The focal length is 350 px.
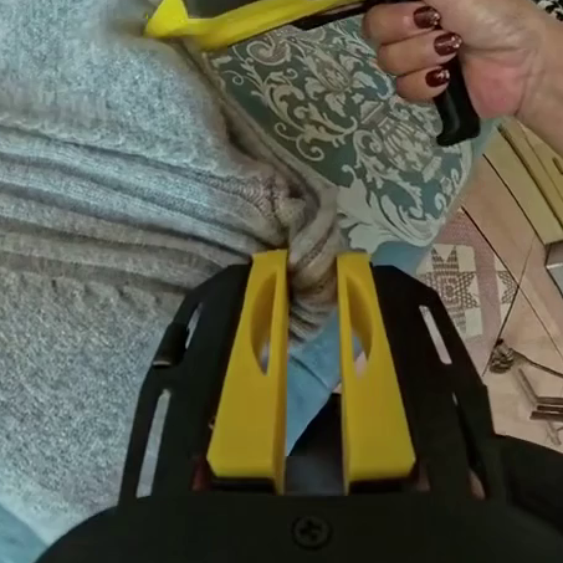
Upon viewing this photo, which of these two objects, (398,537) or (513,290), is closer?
(398,537)

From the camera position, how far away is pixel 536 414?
50.21 inches

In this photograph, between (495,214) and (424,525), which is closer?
(424,525)

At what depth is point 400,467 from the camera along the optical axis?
0.062 meters

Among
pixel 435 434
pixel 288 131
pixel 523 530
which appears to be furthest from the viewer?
pixel 288 131

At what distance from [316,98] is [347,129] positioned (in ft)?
0.157

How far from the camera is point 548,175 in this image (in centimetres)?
124.1

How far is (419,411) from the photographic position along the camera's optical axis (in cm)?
7.0

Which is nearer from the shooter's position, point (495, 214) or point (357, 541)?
point (357, 541)

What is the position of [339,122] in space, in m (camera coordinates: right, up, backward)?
(0.061, 0.170, -0.346)

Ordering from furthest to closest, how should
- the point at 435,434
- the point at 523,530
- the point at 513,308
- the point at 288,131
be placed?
the point at 513,308 → the point at 288,131 → the point at 435,434 → the point at 523,530

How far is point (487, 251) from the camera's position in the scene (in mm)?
1346

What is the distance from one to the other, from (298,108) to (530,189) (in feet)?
5.219

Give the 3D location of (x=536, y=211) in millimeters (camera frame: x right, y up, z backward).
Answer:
(1286, 347, -1448)

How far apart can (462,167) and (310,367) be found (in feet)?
1.110

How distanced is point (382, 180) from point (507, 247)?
56.04 inches

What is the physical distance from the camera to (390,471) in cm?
6.2

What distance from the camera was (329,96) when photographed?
0.349 m

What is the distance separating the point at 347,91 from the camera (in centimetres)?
35.9

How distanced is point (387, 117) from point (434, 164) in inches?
3.28

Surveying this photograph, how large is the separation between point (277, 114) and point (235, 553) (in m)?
0.345

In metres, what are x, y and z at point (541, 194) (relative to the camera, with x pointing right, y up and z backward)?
(1.242, 0.413, -1.349)

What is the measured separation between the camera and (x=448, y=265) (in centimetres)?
123.3
